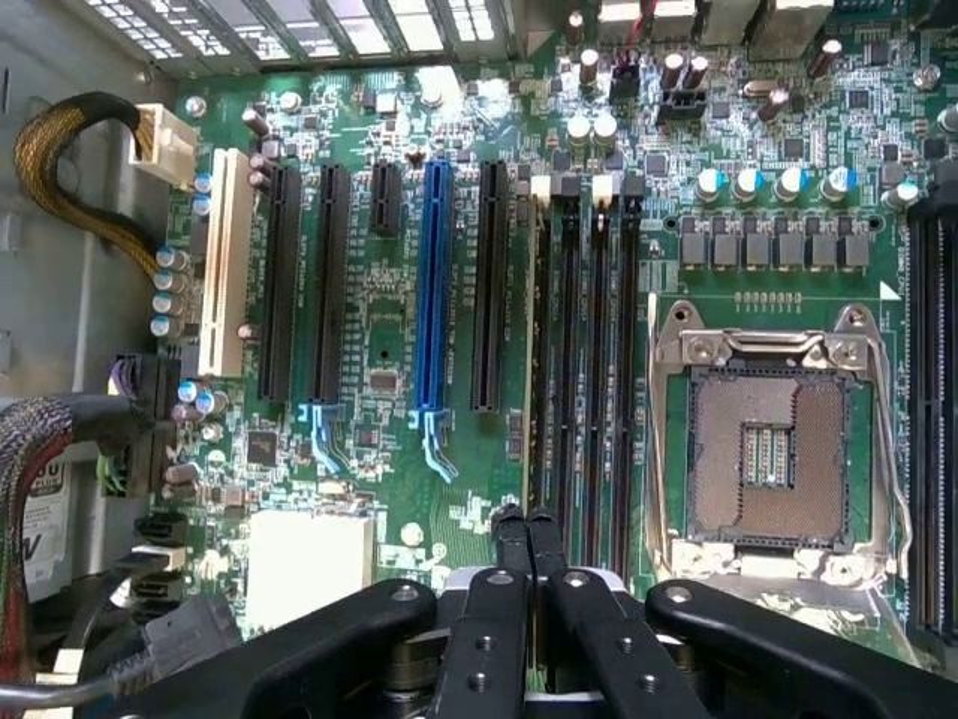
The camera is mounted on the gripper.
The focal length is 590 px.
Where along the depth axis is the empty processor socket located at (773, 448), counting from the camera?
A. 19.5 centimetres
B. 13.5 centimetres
A
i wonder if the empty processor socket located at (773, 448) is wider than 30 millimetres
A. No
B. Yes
B
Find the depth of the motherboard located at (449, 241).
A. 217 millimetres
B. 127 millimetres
A
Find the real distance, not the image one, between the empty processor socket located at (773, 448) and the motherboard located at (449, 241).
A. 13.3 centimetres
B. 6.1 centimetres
A
